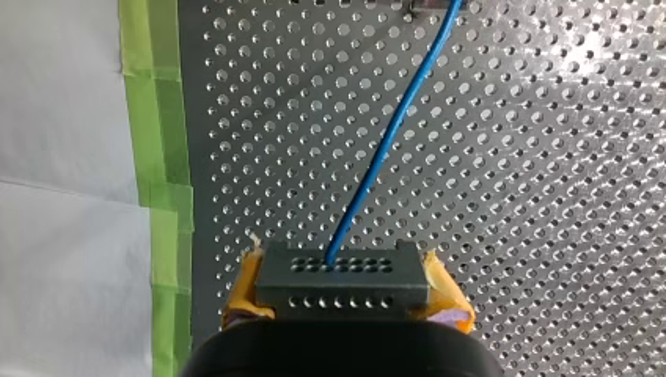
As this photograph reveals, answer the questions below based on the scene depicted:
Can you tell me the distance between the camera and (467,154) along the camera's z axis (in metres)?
0.400

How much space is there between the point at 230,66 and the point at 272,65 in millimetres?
36

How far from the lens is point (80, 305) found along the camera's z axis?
497 mm

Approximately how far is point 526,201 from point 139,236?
0.358 metres

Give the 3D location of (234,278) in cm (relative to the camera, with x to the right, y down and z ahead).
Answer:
(-9.7, 7.5, 46.0)

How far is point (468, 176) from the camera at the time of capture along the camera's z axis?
1.332ft

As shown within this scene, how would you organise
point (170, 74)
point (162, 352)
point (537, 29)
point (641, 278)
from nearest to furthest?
point (537, 29) → point (170, 74) → point (641, 278) → point (162, 352)

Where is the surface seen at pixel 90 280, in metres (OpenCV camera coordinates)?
(-0.249, 0.080, 0.483)

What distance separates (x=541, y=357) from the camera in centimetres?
46.1

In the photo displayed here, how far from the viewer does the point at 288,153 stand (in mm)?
413

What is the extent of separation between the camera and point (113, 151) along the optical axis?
42.8 centimetres

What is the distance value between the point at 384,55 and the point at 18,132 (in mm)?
337

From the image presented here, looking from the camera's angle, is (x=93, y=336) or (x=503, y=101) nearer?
(x=503, y=101)

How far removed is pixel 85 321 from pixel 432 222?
1.235 feet

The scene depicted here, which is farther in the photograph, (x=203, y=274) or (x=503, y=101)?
(x=203, y=274)

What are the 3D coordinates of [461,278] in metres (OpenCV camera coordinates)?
(0.117, 0.072, 0.441)

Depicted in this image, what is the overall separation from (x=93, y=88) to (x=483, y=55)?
12.87 inches

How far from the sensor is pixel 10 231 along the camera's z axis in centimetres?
47.4

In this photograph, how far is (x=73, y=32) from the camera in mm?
396

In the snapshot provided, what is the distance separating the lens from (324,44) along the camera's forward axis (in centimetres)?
38.0

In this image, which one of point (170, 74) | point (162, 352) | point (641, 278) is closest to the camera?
point (170, 74)

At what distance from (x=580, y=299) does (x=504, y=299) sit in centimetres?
6.7

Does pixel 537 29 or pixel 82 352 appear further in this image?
pixel 82 352
